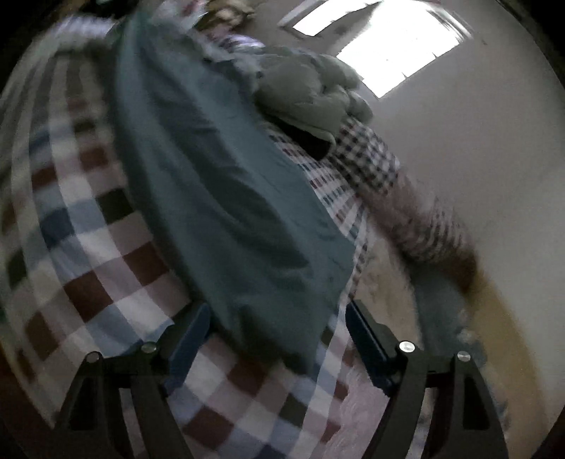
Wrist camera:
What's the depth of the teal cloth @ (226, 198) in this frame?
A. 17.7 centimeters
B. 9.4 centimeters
A. 17.7 centimeters
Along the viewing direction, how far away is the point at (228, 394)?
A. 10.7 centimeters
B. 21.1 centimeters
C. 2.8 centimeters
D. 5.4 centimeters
A. 10.7 centimeters
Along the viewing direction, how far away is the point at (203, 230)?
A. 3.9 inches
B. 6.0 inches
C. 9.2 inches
B. 6.0 inches
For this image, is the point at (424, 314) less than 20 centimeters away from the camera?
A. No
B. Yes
A. No
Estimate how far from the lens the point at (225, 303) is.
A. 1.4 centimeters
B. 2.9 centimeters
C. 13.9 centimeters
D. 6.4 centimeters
C. 13.9 centimeters
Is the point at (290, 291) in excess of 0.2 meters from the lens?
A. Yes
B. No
B. No
